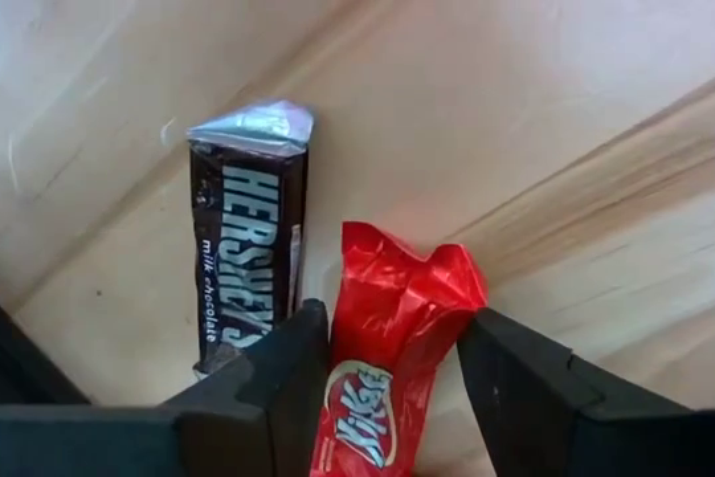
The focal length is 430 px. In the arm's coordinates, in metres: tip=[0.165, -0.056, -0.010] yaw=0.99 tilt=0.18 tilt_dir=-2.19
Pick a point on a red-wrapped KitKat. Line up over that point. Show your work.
Red-wrapped KitKat: at (383, 358)
Where the gripper would land: (394, 316)
Offset right in the image ≈ -0.002 m
Offset up in the image ≈ -0.001 m
Image right, in the arm's axes = (cos(yaw), sin(yaw)) = (cos(0.99), sin(0.99)) = (0.549, 0.836)
Image up, in the arm's axes = (-sin(yaw), cos(yaw)) = (-0.836, 0.549)
Move = offset right * image right + offset up * image up = -0.002 * (0.549, 0.836) + (-0.001) * (-0.836, 0.549) = (0.000, -0.002) m
Goal = tip + move = (0.165, -0.056) + (0.000, -0.002) = (0.165, -0.058) m
Length of the move = sqrt(0.000^2 + (-0.002)^2) = 0.002 m
Already lined up (within 0.02 m)? 0.002 < 0.02, so yes
